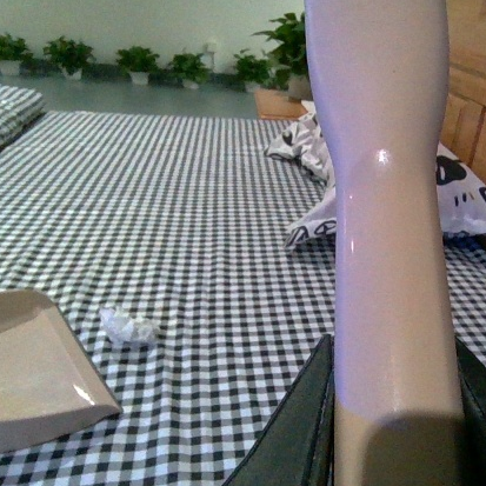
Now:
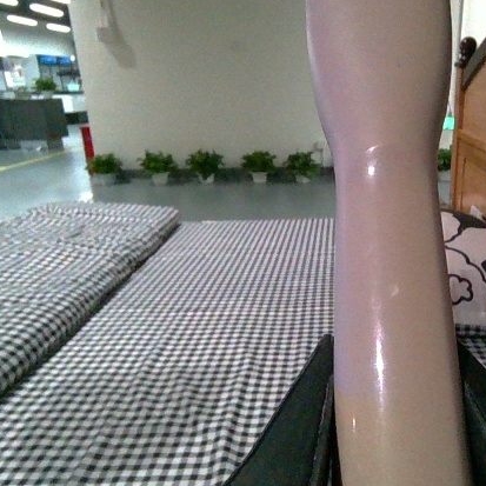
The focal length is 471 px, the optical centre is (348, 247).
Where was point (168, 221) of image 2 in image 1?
[30, 105]
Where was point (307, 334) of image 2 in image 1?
[223, 237]
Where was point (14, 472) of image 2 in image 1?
out of view
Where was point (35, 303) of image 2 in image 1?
out of view
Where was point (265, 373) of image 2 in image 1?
[177, 279]
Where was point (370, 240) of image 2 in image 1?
moved
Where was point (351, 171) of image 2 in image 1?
moved
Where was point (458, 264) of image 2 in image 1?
hidden
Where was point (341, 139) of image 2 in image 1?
moved
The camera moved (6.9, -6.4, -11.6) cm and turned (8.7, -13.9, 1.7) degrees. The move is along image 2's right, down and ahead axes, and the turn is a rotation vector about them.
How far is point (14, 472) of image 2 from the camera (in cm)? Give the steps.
Same point in image 1: out of view, so can't triangulate
Depth by eye ≈ 61.8 cm
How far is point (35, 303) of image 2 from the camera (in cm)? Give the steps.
Same point in image 1: out of view, so can't triangulate
Depth by eye ≈ 95.4 cm
